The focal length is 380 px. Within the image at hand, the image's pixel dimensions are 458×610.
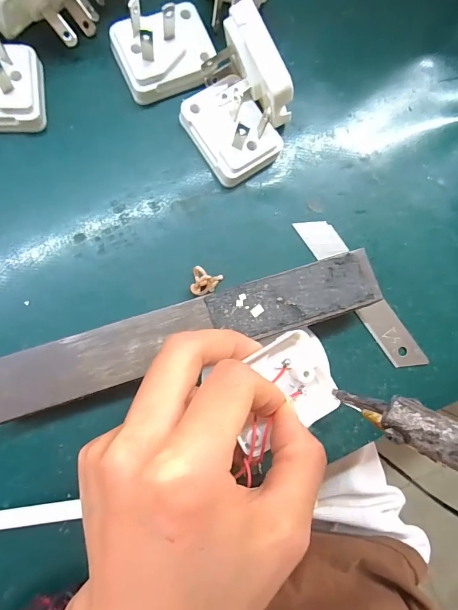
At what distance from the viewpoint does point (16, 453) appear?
0.569 ft

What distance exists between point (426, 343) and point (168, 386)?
157 millimetres

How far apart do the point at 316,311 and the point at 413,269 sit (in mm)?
76

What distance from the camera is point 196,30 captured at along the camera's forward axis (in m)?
0.204

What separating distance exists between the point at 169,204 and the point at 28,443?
0.450 feet

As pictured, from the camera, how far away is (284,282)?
183 millimetres

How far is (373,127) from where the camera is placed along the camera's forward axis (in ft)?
0.744

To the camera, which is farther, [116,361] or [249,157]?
[249,157]

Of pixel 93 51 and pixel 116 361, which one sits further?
pixel 93 51

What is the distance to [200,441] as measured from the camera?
0.354 feet

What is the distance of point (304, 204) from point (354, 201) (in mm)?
30

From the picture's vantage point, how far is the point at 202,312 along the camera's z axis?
17.7 cm

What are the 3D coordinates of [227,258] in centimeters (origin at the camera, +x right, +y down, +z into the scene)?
(-0.1, -2.4, 20.0)

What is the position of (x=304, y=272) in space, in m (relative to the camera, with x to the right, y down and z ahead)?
(0.036, -0.015, 0.185)

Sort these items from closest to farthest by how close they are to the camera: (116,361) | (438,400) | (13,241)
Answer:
(116,361), (13,241), (438,400)

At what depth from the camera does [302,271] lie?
18.5 centimetres

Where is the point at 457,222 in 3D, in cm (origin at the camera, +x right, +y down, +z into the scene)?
(13.3, -4.8, 22.6)

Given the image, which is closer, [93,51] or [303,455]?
[303,455]

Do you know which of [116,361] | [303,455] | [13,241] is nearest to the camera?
[303,455]

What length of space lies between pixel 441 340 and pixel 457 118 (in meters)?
0.133

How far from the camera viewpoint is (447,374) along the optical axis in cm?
21.5

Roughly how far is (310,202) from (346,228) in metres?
0.025

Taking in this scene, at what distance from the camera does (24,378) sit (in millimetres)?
161
